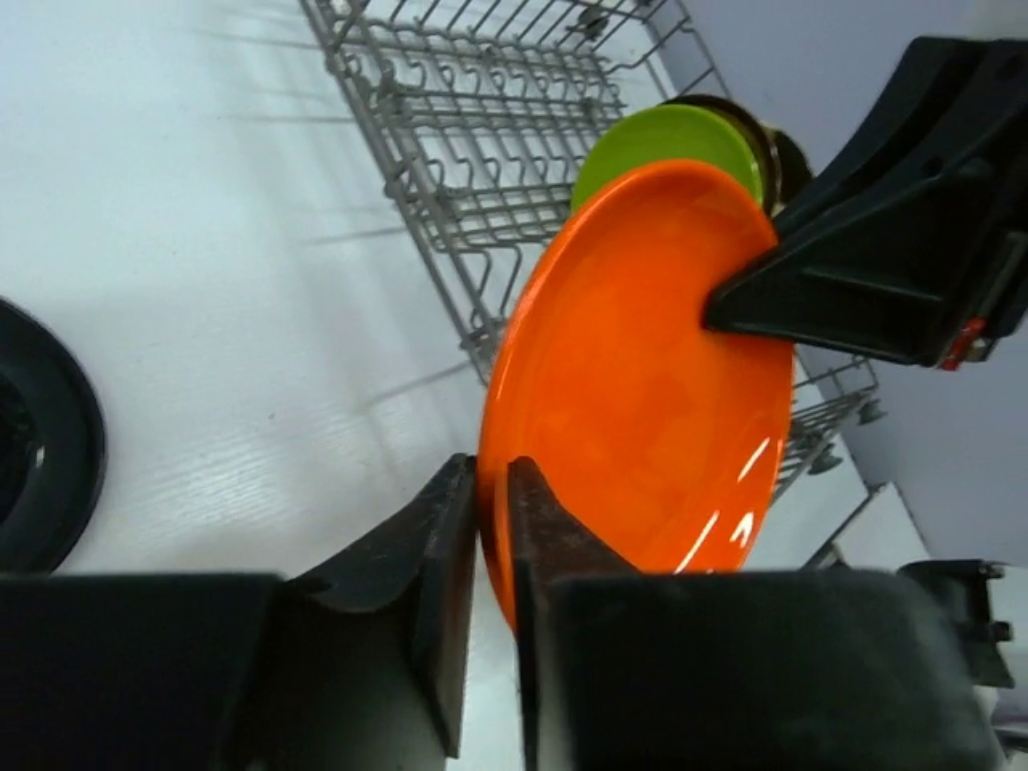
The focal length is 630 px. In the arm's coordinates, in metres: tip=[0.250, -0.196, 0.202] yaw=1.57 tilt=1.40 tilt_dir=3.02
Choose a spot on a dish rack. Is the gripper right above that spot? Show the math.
Dish rack: pixel (484, 100)
Going straight down, the gripper lands at: (255, 585)
Gap right in the picture ~ 0.103 m
Gap up in the picture ~ 0.392 m
Picture right, in the arm's axes = (cos(yaw), sin(yaw)) = (cos(1.57), sin(1.57)) = (0.001, 1.000)
Picture up, in the arm's axes = (-sin(yaw), cos(yaw)) = (-1.000, 0.001)
Move = gap right * picture right + gap up * picture up = 0.103 * (0.001, 1.000) + 0.392 * (-1.000, 0.001) = (-0.392, 0.103) m
Goal = tip + move = (0.250, -0.196) + (-0.392, 0.103) = (-0.142, -0.093) m
Distance to move = sqrt((-0.392)**2 + 0.103**2) = 0.405 m
Lined up (within 0.02 m)? 0.405 >= 0.02, so no
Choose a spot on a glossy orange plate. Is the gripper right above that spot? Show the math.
Glossy orange plate: pixel (651, 418)
Going straight down, the gripper lands at: (255, 585)
Gap right in the picture ~ 0.063 m
Gap up in the picture ~ 0.031 m
Picture right, in the arm's axes = (cos(yaw), sin(yaw)) = (cos(1.57), sin(1.57)) = (0.001, 1.000)
Picture up, in the arm's axes = (-sin(yaw), cos(yaw)) = (-1.000, 0.001)
Move = gap right * picture right + gap up * picture up = 0.063 * (0.001, 1.000) + 0.031 * (-1.000, 0.001) = (-0.031, 0.063) m
Goal = tip + move = (0.250, -0.196) + (-0.031, 0.063) = (0.219, -0.133) m
Distance to move = sqrt((-0.031)**2 + 0.063**2) = 0.070 m
Lined up (within 0.02 m)? 0.070 >= 0.02, so no
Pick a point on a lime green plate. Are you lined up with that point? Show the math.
Lime green plate: pixel (662, 132)
Going straight down, the gripper lands at: (255, 585)
Gap right in the picture ~ 0.203 m
Gap up in the picture ~ 0.335 m
Picture right, in the arm's axes = (cos(yaw), sin(yaw)) = (cos(1.57), sin(1.57)) = (0.001, 1.000)
Picture up, in the arm's axes = (-sin(yaw), cos(yaw)) = (-1.000, 0.001)
Move = gap right * picture right + gap up * picture up = 0.203 * (0.001, 1.000) + 0.335 * (-1.000, 0.001) = (-0.335, 0.203) m
Goal = tip + move = (0.250, -0.196) + (-0.335, 0.203) = (-0.085, 0.007) m
Distance to move = sqrt((-0.335)**2 + 0.203**2) = 0.392 m
Lined up (within 0.02 m)? 0.392 >= 0.02, so no
